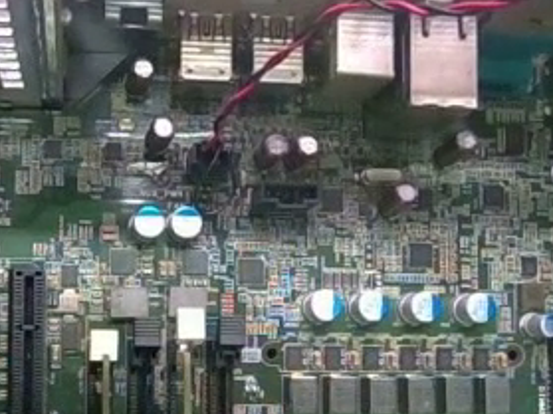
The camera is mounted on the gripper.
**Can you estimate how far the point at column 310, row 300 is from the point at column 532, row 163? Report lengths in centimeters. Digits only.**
7.6

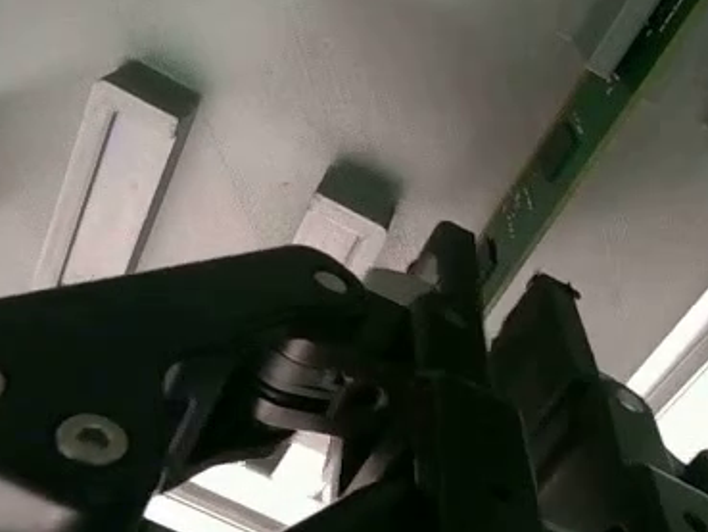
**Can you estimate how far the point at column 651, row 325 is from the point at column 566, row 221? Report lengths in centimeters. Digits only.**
3.5

